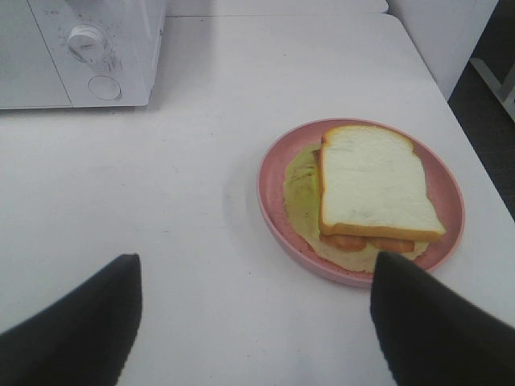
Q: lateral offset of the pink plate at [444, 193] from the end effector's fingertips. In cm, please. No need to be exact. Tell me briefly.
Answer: Estimate: 20 cm right.
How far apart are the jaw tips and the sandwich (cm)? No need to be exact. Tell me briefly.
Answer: Approximately 27 cm.
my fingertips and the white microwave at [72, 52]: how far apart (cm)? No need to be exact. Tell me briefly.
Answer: Looks like 40 cm.
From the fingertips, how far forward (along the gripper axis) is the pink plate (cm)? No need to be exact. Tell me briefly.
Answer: The pink plate is 29 cm ahead.
